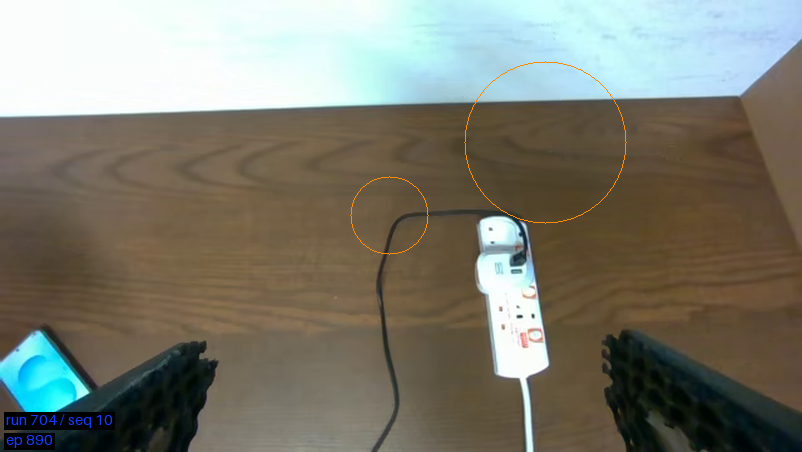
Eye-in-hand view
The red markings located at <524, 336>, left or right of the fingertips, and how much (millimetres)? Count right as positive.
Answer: 155
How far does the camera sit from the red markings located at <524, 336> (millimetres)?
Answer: 502
